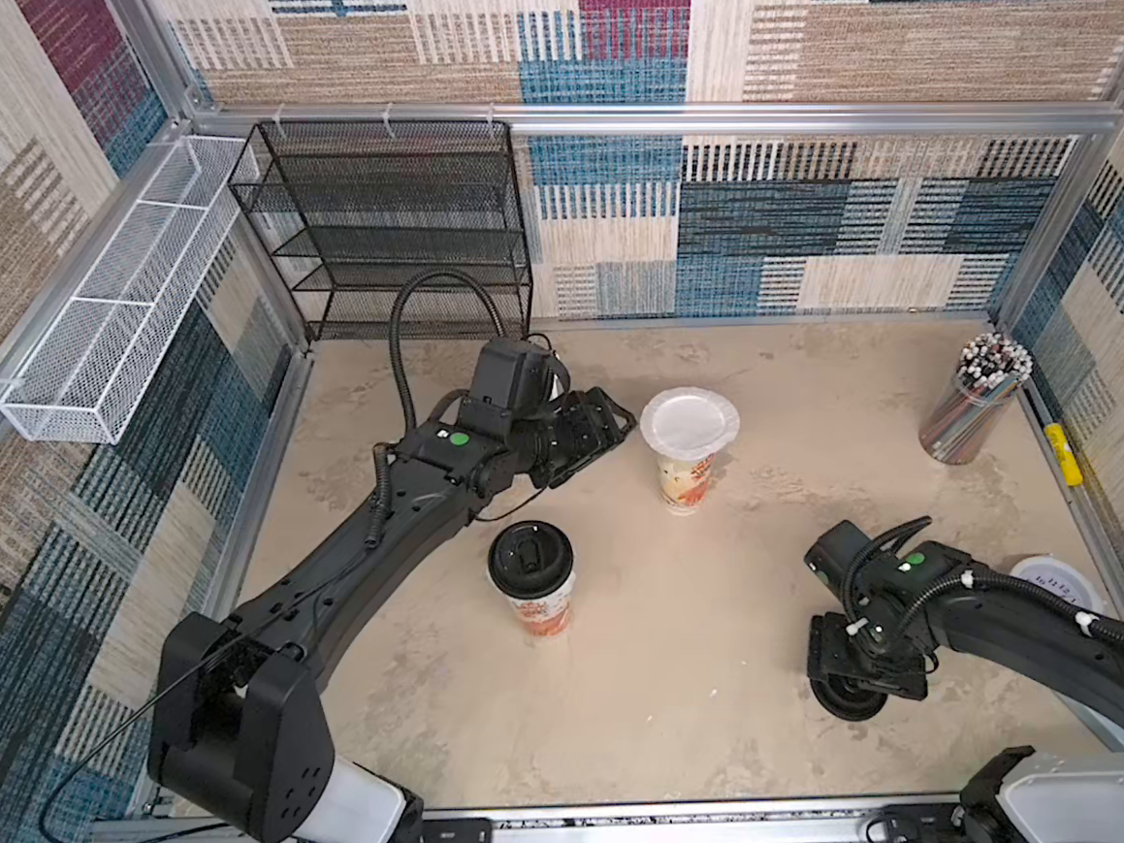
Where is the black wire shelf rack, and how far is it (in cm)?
(358, 212), 110.3 cm
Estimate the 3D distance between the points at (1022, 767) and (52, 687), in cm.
92.8
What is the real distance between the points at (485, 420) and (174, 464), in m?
0.533
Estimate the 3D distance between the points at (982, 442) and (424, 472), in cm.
80.7
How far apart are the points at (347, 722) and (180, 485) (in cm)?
37.5
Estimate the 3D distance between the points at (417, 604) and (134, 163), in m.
0.627
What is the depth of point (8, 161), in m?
0.688
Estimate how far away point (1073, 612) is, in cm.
53.4
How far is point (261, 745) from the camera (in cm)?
42.0
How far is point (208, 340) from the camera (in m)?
1.012
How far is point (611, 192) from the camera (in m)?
1.088
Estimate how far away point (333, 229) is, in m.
1.114
